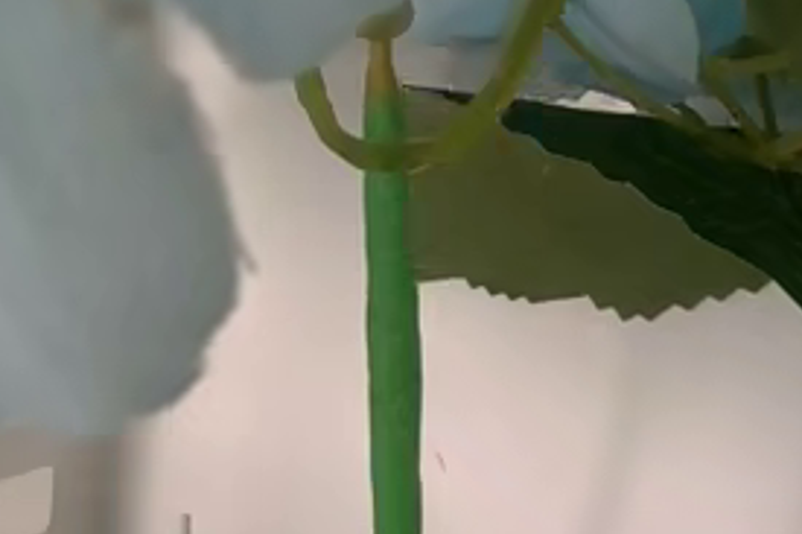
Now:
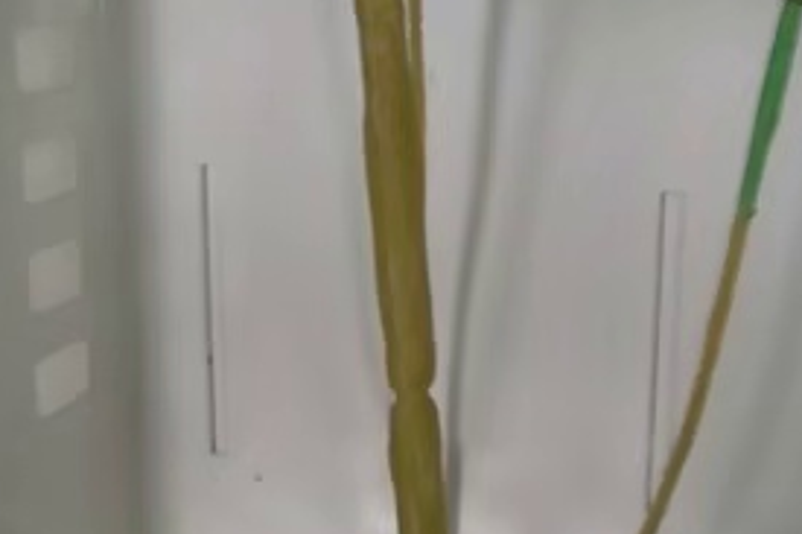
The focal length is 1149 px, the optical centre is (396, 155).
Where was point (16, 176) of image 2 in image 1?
out of view
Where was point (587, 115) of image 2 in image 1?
[614, 531]
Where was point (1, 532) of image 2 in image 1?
out of view
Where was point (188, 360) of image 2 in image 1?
out of view
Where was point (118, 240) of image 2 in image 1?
out of view
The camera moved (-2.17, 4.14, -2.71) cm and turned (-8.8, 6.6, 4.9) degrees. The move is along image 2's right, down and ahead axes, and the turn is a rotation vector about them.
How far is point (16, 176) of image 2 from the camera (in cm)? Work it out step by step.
In image 1: out of view, so can't triangulate
Depth by eye: about 24.8 cm
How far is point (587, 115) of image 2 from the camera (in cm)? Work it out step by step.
In image 1: (614, 531)
Lens distortion: small
With the camera's turn undone = (614, 531) rotated by (8.8, -6.6, -4.9) degrees = (496, 326)
Shift in y = 326 - 115 = 211 px
Pixels from centre = 326 - 155 = 171 px
Depth = (focal length * move down - pixels from centre * move ahead) / shift = (1149 * 4.14 - 171 * (-2.71)) / 211 = (4756.86 - (-463.41)) / 211 = 5220.27 / 211 = 24.7 cm
